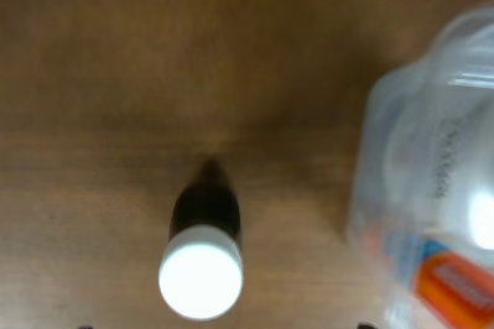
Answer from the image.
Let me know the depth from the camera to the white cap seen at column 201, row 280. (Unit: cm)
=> 14 centimeters, roughly.
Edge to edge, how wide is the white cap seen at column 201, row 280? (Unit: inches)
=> Just about 1 inch.
